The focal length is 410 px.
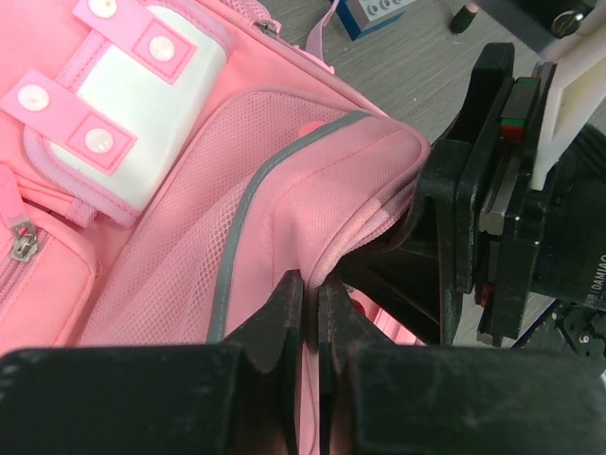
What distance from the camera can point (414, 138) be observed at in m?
0.171

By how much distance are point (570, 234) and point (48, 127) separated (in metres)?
0.234

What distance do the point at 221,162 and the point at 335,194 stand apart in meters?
0.097

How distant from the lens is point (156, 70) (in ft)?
0.734

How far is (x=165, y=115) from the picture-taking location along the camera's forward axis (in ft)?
0.746

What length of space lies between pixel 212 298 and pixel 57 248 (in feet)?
0.320

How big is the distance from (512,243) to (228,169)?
0.151 m

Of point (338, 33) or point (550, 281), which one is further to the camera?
point (338, 33)

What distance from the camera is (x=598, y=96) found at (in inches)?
3.86

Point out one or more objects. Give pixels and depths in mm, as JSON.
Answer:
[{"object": "grey-green strip", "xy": [231, 241], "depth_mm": 161}, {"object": "blue block", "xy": [353, 26], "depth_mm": 406}]

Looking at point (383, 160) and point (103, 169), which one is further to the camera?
point (103, 169)

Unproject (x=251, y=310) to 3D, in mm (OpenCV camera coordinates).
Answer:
(-19, 31, 152)

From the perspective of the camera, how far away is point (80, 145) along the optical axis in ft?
0.698

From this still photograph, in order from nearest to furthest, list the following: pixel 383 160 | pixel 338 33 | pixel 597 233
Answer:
pixel 597 233 → pixel 383 160 → pixel 338 33

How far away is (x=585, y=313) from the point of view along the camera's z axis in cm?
47.9

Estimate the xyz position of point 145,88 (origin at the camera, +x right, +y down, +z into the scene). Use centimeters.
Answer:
(-8.5, -7.5, 22.3)

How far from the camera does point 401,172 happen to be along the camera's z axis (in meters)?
0.152

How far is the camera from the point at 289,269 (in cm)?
14.3
